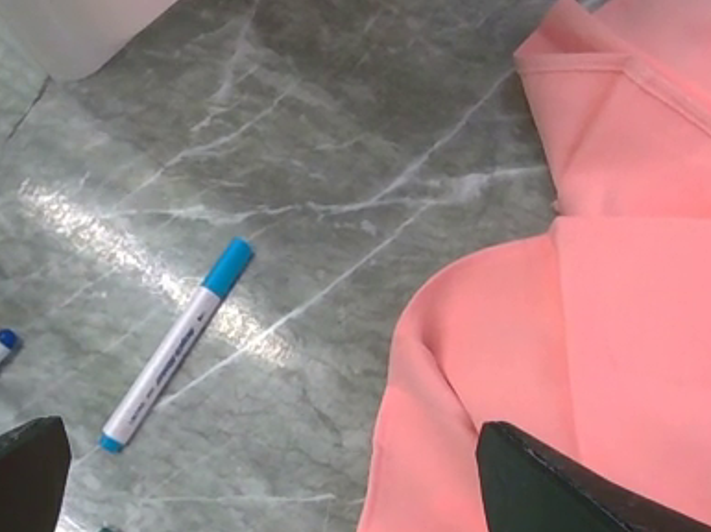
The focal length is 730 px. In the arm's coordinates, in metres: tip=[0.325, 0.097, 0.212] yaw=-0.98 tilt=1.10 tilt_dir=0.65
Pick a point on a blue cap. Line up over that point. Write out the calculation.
Blue cap: at (224, 276)
Spot straight below the gripper: (334, 480)
Gap right in the picture ~ -0.054 m
Gap up in the picture ~ 0.100 m
Picture right, in the arm's axes = (cos(yaw), sin(yaw)) = (cos(-0.98), sin(-0.98)) = (0.557, -0.830)
Picture up, in the arm's axes = (-sin(yaw), cos(yaw)) = (0.830, 0.557)
Move = gap right * picture right + gap up * picture up = -0.054 * (0.557, -0.830) + 0.100 * (0.830, 0.557) = (0.053, 0.101) m
Target = tip + move = (0.325, 0.097) + (0.053, 0.101) = (0.378, 0.198) m
Length of the move = sqrt(0.053**2 + 0.101**2) = 0.114 m
Lined up already (within 0.02 m)? 0.114 >= 0.02, so no
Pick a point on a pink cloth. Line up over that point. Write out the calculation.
Pink cloth: at (674, 337)
Spot straight below the gripper: (334, 480)
Gap right in the picture ~ 0.145 m
Gap up in the picture ~ 0.056 m
Picture right, in the arm's axes = (cos(yaw), sin(yaw)) = (cos(-0.98), sin(-0.98)) = (0.557, -0.830)
Picture up, in the arm's axes = (-sin(yaw), cos(yaw)) = (0.830, 0.557)
Move = gap right * picture right + gap up * picture up = 0.145 * (0.557, -0.830) + 0.056 * (0.830, 0.557) = (0.127, -0.089) m
Target = tip + move = (0.325, 0.097) + (0.127, -0.089) = (0.452, 0.008) m
Length of the move = sqrt(0.127**2 + (-0.089)**2) = 0.155 m
Lined up already (within 0.02 m)? 0.155 >= 0.02, so no
